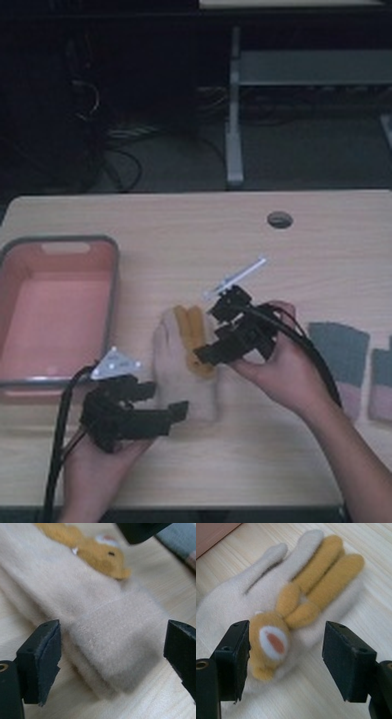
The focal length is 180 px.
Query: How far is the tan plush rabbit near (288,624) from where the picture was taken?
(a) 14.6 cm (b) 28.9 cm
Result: (a)
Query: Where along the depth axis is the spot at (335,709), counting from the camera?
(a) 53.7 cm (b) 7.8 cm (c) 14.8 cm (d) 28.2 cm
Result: (c)
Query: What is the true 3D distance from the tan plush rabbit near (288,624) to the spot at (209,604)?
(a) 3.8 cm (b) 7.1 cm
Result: (b)
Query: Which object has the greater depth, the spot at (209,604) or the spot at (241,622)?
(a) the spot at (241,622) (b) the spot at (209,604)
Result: (b)
